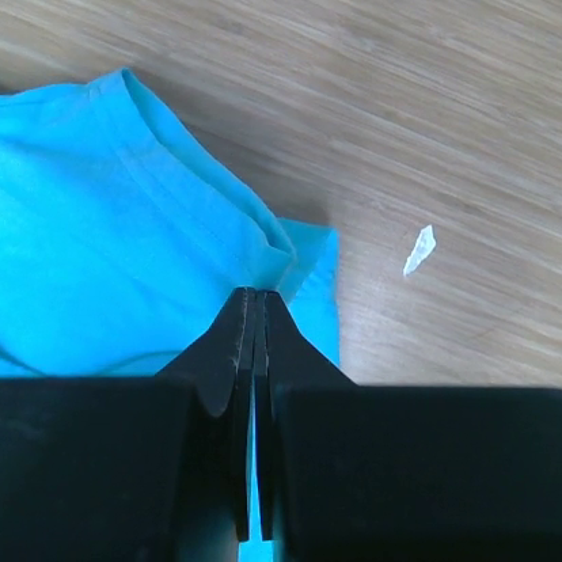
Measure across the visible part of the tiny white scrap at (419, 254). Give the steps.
Real size ≈ 2.7 cm
Endpoints: (411, 273), (432, 228)
Size in the image = sqrt((432 - 411)^2 + (273 - 228)^2) = 50 px
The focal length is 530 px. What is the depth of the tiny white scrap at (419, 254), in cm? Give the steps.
Distance from the camera = focal length * real size / size in the image = 530 * 2.7 / 50 = 28.6 cm
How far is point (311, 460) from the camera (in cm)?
3.3
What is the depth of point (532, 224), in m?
0.281
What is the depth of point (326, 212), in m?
0.283
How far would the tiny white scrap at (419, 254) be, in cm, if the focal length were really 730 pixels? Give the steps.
Distance from the camera = focal length * real size / size in the image = 730 * 2.7 / 50 = 39.4 cm
